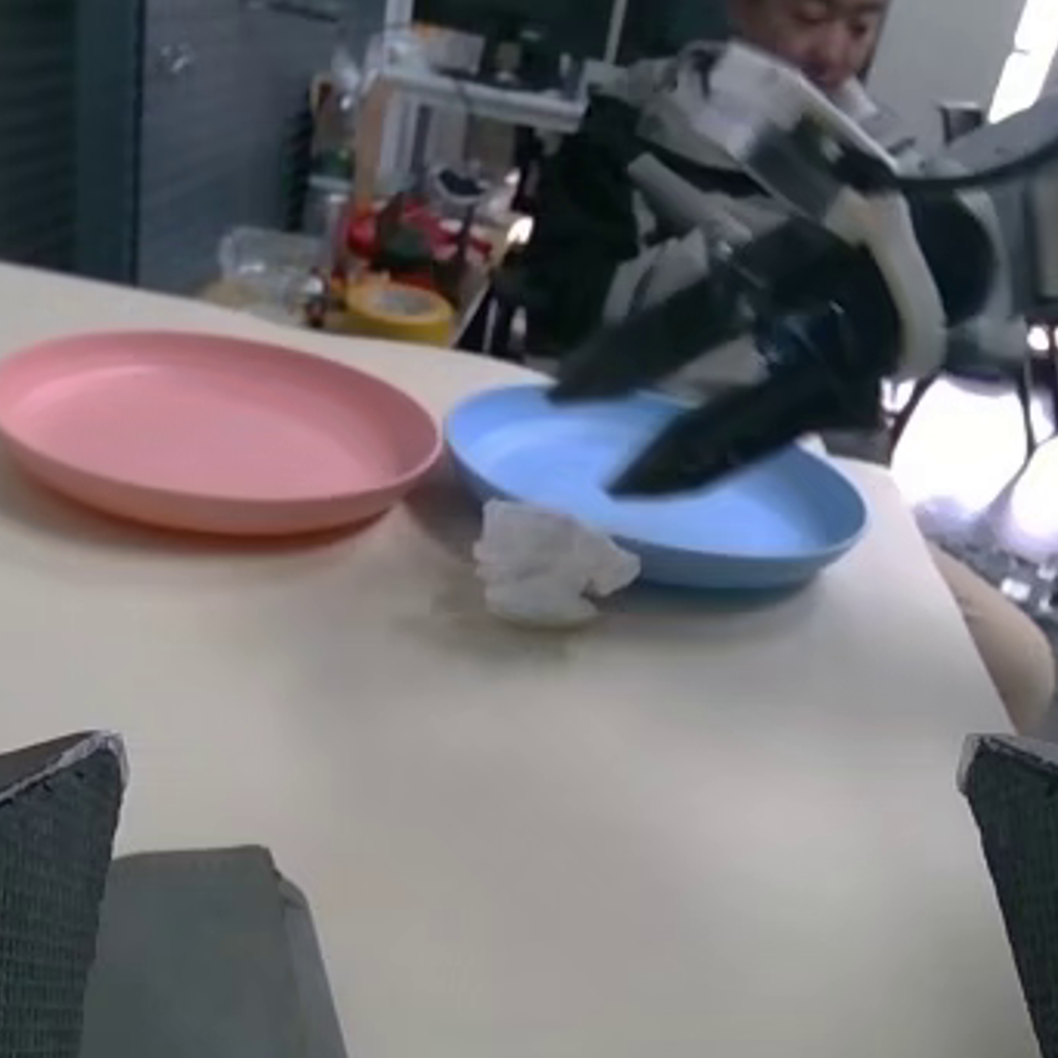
The white crumpled scrap seen at (x=549, y=564) appears at a camera distance of 44.8 centimetres.
To grasp the white crumpled scrap seen at (x=549, y=564), the gripper must open about 5.6 centimetres.
